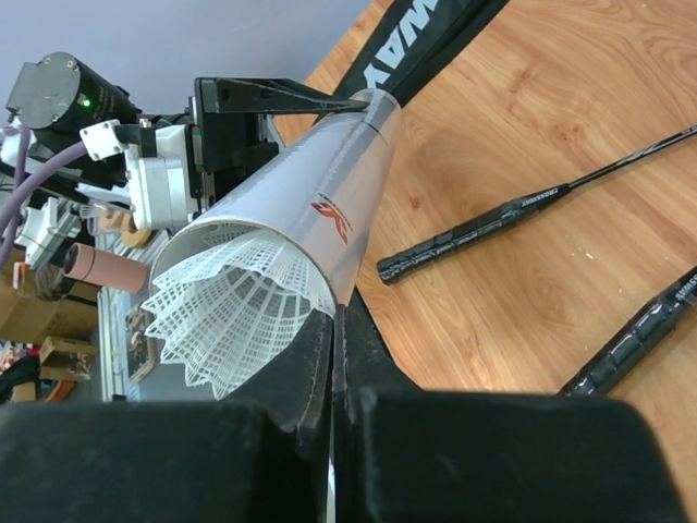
[request] How far back is the spot at pixel [490, 214] relative to the spot at pixel [164, 329], as seen by the camera, in inches?
[reply] Approximately 11.6 in.
[request] How far back is the spot at pixel [58, 353] relative to the spot at pixel [466, 226], as seen by the camera, in inches?
[reply] Approximately 95.0 in.
[request] How far back is the spot at pixel [54, 311] relative to the spot at pixel [285, 59], as seen by the camera, in inches?
[reply] Approximately 75.4 in.
[request] Is the spot at pixel [695, 296] out past 20 in from the camera? Write 1 for yes and 0 for no.
[reply] 0
[request] What distance separates the spot at pixel [54, 311] from the spot at pixel [58, 353], in inches?
[reply] Approximately 14.2 in.
